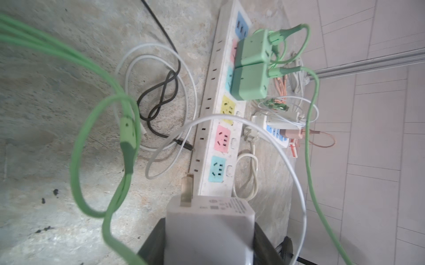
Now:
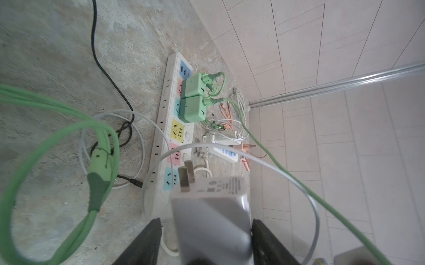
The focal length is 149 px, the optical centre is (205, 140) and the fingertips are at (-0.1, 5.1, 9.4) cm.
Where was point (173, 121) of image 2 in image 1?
[224, 98]
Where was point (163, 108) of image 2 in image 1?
[211, 80]
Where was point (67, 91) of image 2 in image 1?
[103, 57]
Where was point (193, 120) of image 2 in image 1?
[249, 97]
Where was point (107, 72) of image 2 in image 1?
[148, 30]
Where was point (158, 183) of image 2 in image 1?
[203, 173]
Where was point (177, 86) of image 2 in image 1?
[231, 49]
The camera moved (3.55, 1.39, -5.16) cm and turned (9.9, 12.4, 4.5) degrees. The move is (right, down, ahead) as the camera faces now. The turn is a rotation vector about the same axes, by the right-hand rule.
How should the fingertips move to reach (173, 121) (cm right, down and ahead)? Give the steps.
Match in image 1: (224, 98)
Lens distortion: small
Without the rotation = (224, 98) rotated by (-9.9, -12.4, -4.5) degrees = (189, 125)
Parallax in x = 189 - 173 = 16 px
Pixels from centre = 189 - 205 = -16 px
Depth = (focal length * move right - pixels from centre * move ahead) / parallax = (149 * 3.55 - (-16) * (-5.16)) / 16 = (528.95 - 82.56) / 16 = 446.39 / 16 = 27.9 cm
Right of the camera: about -6.0 cm
Down from the camera: about -3.4 cm
Offset = (right, down, depth) - fingertips = (-6.0, -3.4, 27.9) - (-0.1, 5.1, 9.4) = (-5.9, -8.5, 18.5) cm
Between the fingers? no
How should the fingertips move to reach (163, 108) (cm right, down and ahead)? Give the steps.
Match in image 1: (211, 80)
Lens distortion: small, but non-square pixels can throw off triangulation
Depth: about 27.9 cm
Right of the camera: about -8.0 cm
Down from the camera: about -5.7 cm
Offset = (right, down, depth) - fingertips = (-8.0, -5.7, 27.9) - (-0.1, 5.1, 9.4) = (-7.9, -10.8, 18.5) cm
Between the fingers? no
